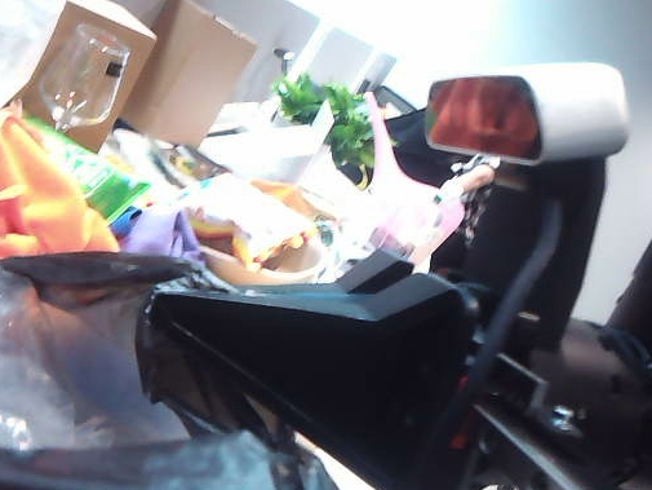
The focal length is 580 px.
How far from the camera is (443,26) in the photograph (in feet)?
13.795

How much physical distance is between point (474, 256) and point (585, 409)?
0.057 meters

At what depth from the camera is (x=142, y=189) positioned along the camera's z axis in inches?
27.01

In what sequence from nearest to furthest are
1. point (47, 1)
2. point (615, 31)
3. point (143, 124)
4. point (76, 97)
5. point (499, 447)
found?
point (499, 447) < point (47, 1) < point (76, 97) < point (143, 124) < point (615, 31)

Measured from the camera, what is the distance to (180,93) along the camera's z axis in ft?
3.296

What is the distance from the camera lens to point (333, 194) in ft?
4.065

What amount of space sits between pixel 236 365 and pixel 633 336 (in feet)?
0.460

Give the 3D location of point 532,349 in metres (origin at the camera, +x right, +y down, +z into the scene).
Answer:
(0.059, 0.030, 0.165)

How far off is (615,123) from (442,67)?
4353mm

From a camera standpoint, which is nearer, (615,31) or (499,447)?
(499,447)

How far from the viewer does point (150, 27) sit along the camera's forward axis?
0.960 metres

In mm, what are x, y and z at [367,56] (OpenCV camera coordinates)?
(210, -956, 2974)

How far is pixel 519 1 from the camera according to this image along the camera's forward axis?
4.136 metres

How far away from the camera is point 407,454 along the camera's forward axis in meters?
0.159

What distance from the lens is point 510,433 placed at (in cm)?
14.0

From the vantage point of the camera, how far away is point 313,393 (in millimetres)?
163

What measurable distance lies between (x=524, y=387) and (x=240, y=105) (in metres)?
1.562

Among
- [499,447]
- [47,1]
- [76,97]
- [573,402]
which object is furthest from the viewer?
[76,97]

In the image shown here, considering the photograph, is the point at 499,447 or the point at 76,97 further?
the point at 76,97

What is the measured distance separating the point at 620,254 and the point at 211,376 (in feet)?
15.193

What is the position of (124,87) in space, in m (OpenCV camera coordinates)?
(-0.254, -0.199, 0.759)

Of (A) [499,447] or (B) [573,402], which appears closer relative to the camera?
(A) [499,447]

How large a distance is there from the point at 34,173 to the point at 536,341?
1.755ft
